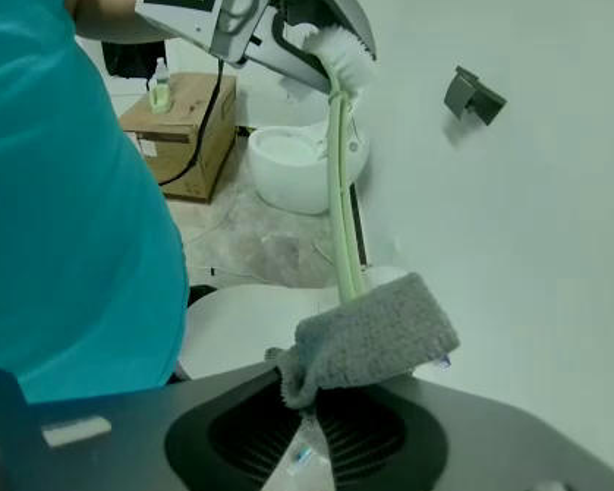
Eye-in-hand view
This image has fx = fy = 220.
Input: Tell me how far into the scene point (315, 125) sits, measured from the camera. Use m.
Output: Around 1.271 metres.
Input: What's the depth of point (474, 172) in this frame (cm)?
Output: I'd estimate 58.0 centimetres.
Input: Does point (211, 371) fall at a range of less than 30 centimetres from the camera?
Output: No.
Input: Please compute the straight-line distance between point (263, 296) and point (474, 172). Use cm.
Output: The distance is about 79.7 centimetres.
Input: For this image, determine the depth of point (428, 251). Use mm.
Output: Looks like 777 millimetres.
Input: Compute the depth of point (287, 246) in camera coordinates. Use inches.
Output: Close to 52.4 inches.
